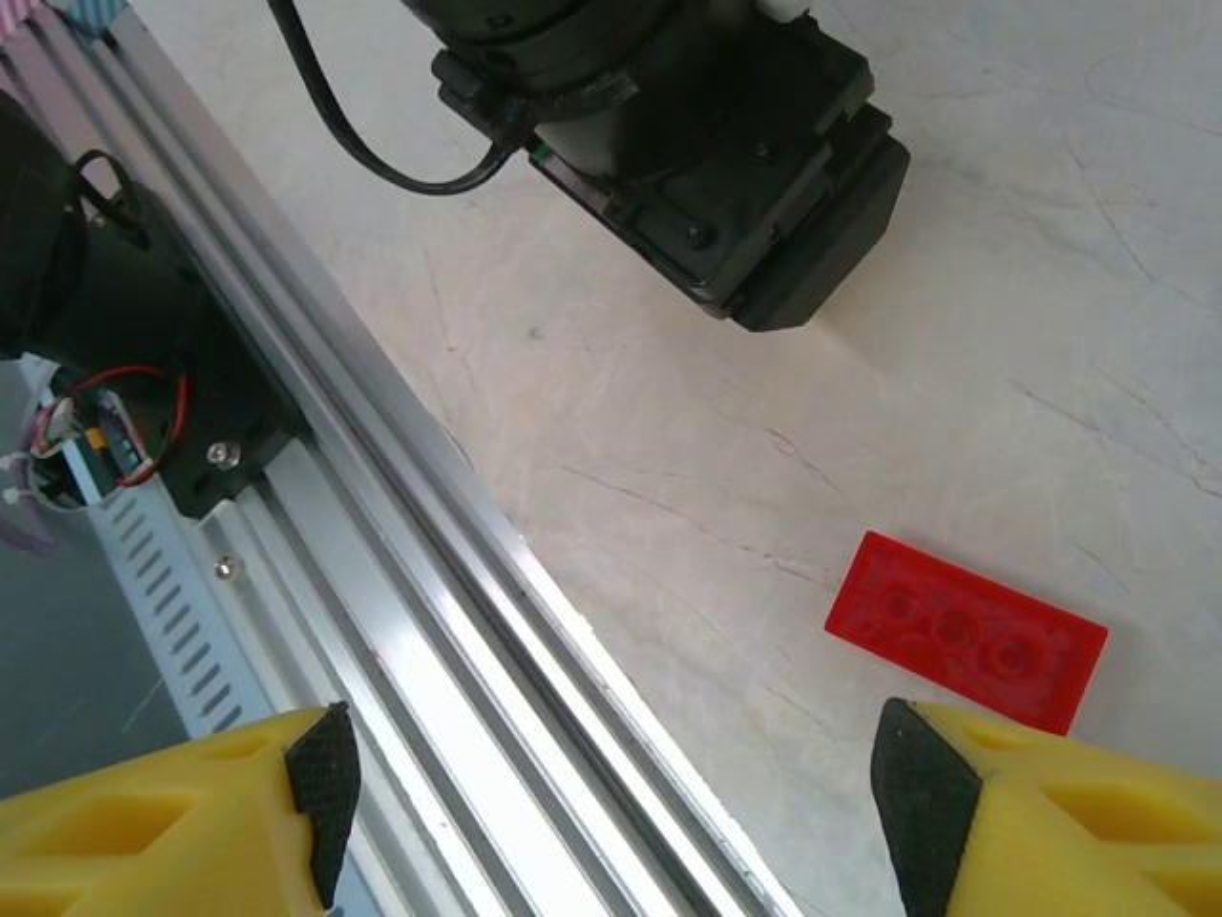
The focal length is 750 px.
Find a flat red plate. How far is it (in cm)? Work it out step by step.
Position in the image: (965, 633)
Endpoints: (943, 685), (988, 580)
Apparent size = √((988 - 943)² + (685 - 580)²) = 114 px
True size ≈ 3.1 cm
Distance from the camera = focal length · true size / apparent size = 750 · 3.1 / 114 = 20.4 cm
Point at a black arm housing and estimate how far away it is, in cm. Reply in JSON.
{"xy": [736, 153], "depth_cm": 16.9}
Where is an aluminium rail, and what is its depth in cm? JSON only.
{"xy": [440, 556], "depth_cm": 29.1}
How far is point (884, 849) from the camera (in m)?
0.21
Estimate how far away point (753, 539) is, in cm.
24.8
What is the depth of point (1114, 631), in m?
0.21
